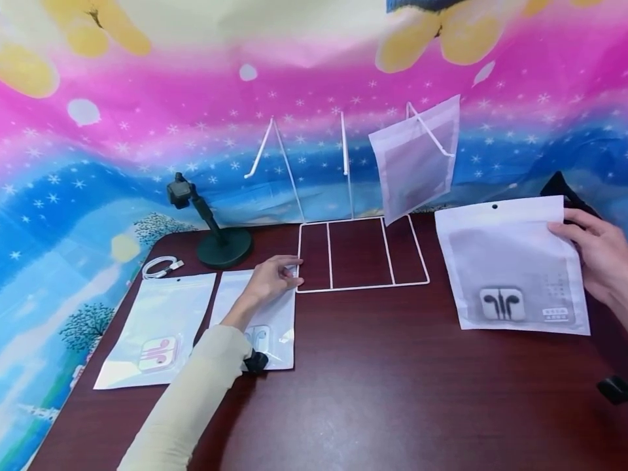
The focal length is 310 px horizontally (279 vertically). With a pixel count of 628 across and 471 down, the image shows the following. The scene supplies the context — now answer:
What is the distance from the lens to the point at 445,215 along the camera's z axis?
18.82 inches

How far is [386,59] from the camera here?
0.438m

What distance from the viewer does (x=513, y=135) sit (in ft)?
1.829

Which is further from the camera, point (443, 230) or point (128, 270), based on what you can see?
point (128, 270)

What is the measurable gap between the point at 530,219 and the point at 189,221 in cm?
68.7

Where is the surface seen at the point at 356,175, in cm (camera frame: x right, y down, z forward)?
(9.2, -14.4, 66.9)

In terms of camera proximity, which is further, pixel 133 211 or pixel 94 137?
pixel 133 211

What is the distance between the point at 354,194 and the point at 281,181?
16.8 centimetres

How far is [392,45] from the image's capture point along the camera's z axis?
0.419 m

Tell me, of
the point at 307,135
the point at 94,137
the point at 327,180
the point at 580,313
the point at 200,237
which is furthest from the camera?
the point at 200,237

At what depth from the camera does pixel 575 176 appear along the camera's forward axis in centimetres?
62.3

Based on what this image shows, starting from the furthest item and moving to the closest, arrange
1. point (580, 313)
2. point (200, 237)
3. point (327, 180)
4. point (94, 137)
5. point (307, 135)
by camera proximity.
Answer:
1. point (200, 237)
2. point (327, 180)
3. point (307, 135)
4. point (94, 137)
5. point (580, 313)

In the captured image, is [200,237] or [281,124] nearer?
[281,124]

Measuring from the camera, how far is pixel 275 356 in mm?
512

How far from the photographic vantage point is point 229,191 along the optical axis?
2.111 feet

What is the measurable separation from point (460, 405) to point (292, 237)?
502mm

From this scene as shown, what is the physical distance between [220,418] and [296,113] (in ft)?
1.831

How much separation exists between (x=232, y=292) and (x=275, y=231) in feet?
0.696

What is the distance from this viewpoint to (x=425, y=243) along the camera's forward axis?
65.6 cm

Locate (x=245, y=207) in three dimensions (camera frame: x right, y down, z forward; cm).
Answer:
(-14.9, -6.7, 68.4)

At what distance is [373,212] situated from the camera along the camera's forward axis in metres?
0.719

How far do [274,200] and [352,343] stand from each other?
1.198 ft

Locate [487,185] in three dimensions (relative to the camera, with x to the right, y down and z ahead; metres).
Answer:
(0.359, -0.114, 0.637)
